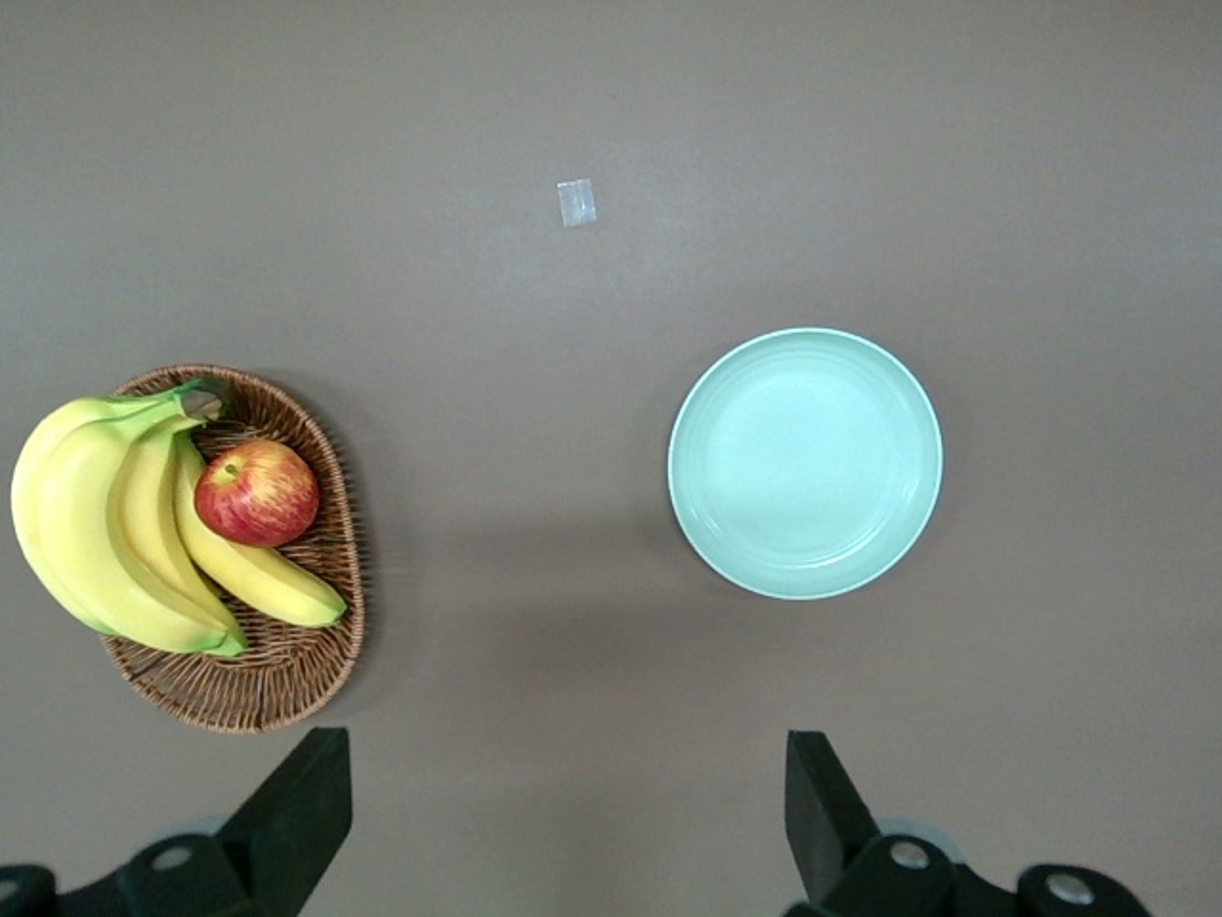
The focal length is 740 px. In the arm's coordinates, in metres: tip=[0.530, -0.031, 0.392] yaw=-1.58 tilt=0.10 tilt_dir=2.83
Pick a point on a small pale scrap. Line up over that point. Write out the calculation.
Small pale scrap: pixel (579, 211)
Spot straight below the gripper: (618, 454)
Offset right in the picture ≈ -0.024 m
Offset up in the picture ≈ 0.177 m
Picture right, in the arm's axes = (cos(yaw), sin(yaw)) = (cos(-1.58), sin(-1.58)) = (-0.009, -1.000)
Picture up, in the arm's axes = (-sin(yaw), cos(yaw)) = (1.000, -0.009)
Move = offset right × picture right + offset up × picture up = -0.024 × (-0.009, -1.000) + 0.177 × (1.000, -0.009) = (0.177, 0.022) m
New position = tip + move = (0.530, -0.031) + (0.177, 0.022) = (0.707, -0.009) m
Distance to move = √(0.177² + 0.022²) = 0.178 m
Lined up before the move (within 0.02 m)? 0.178 ≥ 0.02, so no
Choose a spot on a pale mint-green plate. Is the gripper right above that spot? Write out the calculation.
Pale mint-green plate: pixel (804, 472)
Spot straight below the gripper: (618, 454)
Offset right in the picture ≈ 0.139 m
Offset up in the picture ≈ -0.016 m
Picture right, in the arm's axes = (cos(yaw), sin(yaw)) = (cos(-1.58), sin(-1.58)) = (-0.009, -1.000)
Picture up, in the arm's axes = (-sin(yaw), cos(yaw)) = (1.000, -0.009)
Move = offset right × picture right + offset up × picture up = 0.139 × (-0.009, -1.000) + (-0.016) × (1.000, -0.009) = (-0.017, -0.139) m
New position = tip + move = (0.530, -0.031) + (-0.017, -0.139) = (0.513, -0.170) m
Distance to move = √((-0.017)² + (-0.139)²) = 0.140 m
Lined up (within 0.02 m)? 0.140 ≥ 0.02, so no
